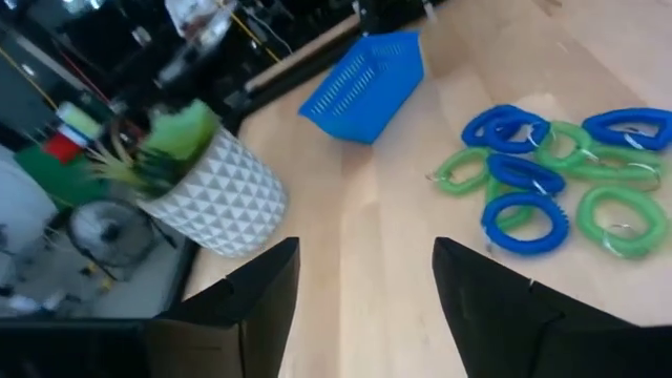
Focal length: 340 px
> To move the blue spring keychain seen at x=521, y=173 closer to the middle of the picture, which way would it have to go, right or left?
left
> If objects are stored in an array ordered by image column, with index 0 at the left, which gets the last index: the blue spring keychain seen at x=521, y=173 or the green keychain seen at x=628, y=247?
the green keychain
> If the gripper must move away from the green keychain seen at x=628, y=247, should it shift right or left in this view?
left
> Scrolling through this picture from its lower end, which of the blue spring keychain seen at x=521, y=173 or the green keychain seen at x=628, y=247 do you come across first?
the green keychain
